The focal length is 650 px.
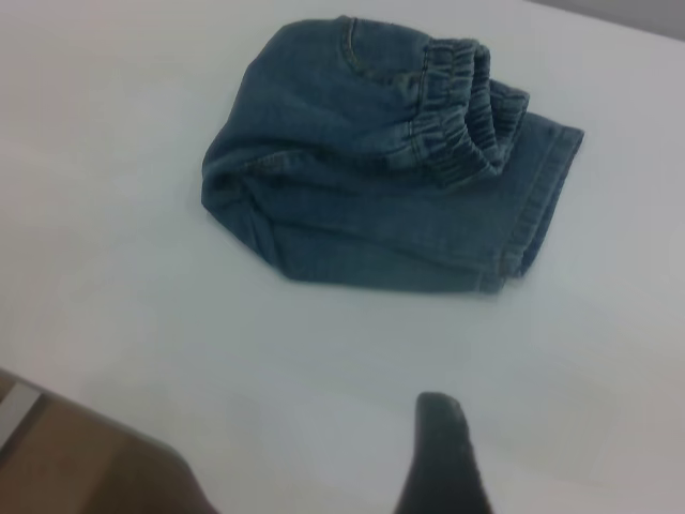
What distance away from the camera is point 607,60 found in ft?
2.17

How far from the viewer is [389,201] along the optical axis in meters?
0.53

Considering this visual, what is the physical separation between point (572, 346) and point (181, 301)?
0.29 meters

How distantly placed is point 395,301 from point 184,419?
176mm

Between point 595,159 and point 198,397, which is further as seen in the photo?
point 595,159

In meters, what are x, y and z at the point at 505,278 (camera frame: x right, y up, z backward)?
(0.130, -0.012, -0.506)

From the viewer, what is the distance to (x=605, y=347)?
489mm

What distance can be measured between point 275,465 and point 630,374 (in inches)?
10.38

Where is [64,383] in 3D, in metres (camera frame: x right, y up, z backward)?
(-0.184, -0.081, -0.444)

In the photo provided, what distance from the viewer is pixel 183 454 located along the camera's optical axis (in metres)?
0.42

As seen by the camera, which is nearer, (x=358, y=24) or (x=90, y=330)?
(x=90, y=330)

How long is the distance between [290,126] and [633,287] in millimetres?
301

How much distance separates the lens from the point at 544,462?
442mm

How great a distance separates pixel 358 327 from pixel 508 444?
133mm

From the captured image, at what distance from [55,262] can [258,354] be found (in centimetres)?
17.2

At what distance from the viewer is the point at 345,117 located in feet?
1.76

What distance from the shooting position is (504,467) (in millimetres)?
440

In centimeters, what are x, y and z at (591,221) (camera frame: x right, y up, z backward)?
(21.3, 3.6, -55.2)

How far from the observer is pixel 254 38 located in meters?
0.66

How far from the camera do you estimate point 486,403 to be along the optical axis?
46.2 cm

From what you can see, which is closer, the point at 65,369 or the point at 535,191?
the point at 65,369
